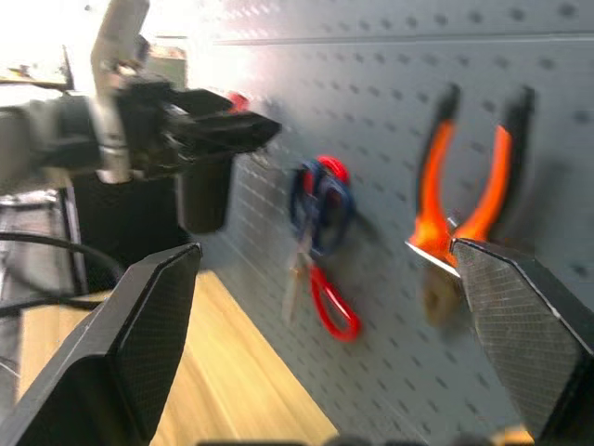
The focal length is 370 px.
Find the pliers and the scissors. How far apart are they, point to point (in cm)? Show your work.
Pliers: at (432, 239), depth: about 21.7 cm
Scissors: at (322, 203), depth: about 33.3 cm
Gap across the image: about 6.2 cm
Depth gap = 33.3 - 21.7 = 11.6 cm
Straight-line distance = sqrt(gap across the image^2 + depth gap^2) = sqrt(6.2^2 + 11.6^2) = 13.2 cm
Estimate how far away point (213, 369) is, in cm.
45.5
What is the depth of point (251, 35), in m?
0.43
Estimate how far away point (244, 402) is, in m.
0.41
